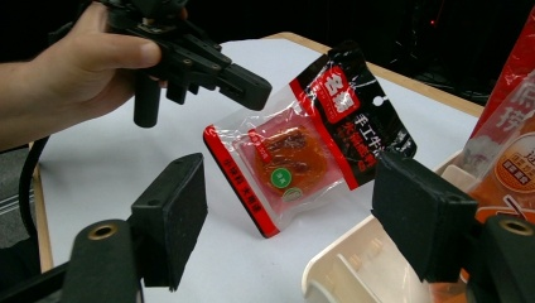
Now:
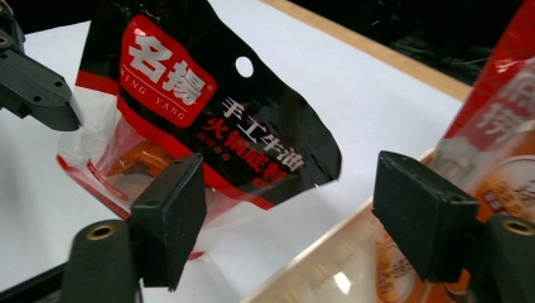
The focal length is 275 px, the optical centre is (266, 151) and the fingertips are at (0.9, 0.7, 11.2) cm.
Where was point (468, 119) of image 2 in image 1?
[486, 120]
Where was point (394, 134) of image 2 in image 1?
[424, 146]
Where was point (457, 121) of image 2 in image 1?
[478, 124]
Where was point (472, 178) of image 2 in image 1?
[494, 158]
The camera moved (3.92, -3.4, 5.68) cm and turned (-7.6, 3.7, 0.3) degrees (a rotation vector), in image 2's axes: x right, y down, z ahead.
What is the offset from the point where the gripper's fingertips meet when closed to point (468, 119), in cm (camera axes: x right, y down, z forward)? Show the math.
Match in image 1: (486, 120)
Lens distortion: small
Corrected for the turn = (486, 120) rotated by (7.6, -3.7, -0.3) degrees = (463, 84)
Disparity in y = 84 − 119 = -35 px
Pixels from centre = 84 − 151 = -67 px
Depth = (focal length × move down − pixels from centre × move ahead) ÷ disparity = (275 × (-3.4) − (-67) × 5.68) ÷ (-35) = (-935 − (-380.56)) ÷ (-35) = -554.44 ÷ (-35) = 15.8 cm
Right of the camera = (x − centre x) × depth ÷ focal length = (468 − 266) × 15.8 ÷ 275 = 11.6 cm
Down from the camera = (y − centre y) × depth ÷ focal length = (119 − 151) × 15.8 ÷ 275 = -1.8 cm
From the fingertips = (right, down, depth) − fingertips = (11.6, -1.8, 15.8) − (0.9, 0.7, 11.2) = (10.7, -2.5, 4.6) cm
Between the fingers? no
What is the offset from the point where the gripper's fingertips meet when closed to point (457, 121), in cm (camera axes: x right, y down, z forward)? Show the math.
Match in image 1: (478, 124)
Lens distortion: small
Corrected for the turn = (478, 124) rotated by (7.6, -3.7, -0.3) degrees = (455, 88)
Disparity in y = 88 − 121 = -33 px
Pixels from centre = 88 − 151 = -63 px
Depth = (focal length × move down − pixels from centre × move ahead) ÷ disparity = (275 × (-3.4) − (-63) × 5.68) ÷ (-33) = (-935 − (-357.84)) ÷ (-33) = -577.16 ÷ (-33) = 17.5 cm
Right of the camera = (x − centre x) × depth ÷ focal length = (457 − 266) × 17.5 ÷ 275 = 12.2 cm
Down from the camera = (y − centre y) × depth ÷ focal length = (121 − 151) × 17.5 ÷ 275 = -1.9 cm
From the fingertips = (right, down, depth) − fingertips = (12.2, -1.9, 17.5) − (0.9, 0.7, 11.2) = (11.3, -2.6, 6.3) cm
Between the fingers? no
